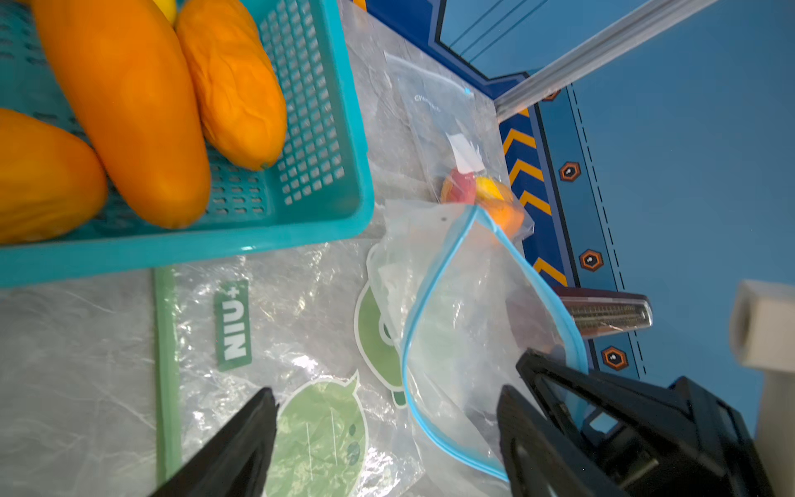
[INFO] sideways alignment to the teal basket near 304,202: 0.08 m left
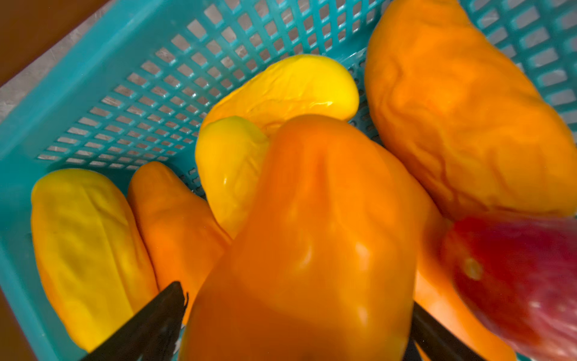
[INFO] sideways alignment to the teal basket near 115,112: 0.10 m left
